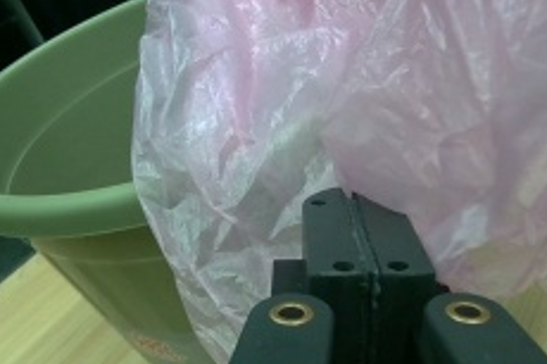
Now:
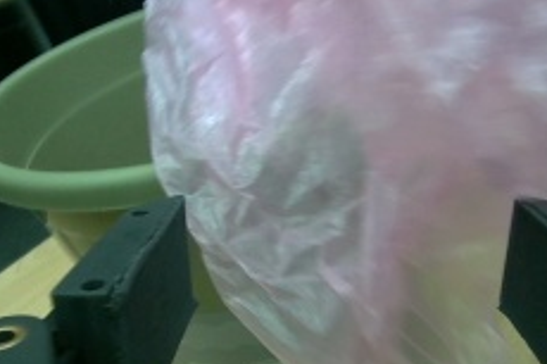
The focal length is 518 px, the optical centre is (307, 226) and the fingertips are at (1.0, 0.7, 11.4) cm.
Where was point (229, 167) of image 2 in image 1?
[214, 183]
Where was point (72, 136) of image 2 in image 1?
[56, 147]
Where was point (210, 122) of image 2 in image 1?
[201, 128]
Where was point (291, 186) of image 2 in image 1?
[283, 211]
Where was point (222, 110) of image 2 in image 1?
[216, 115]
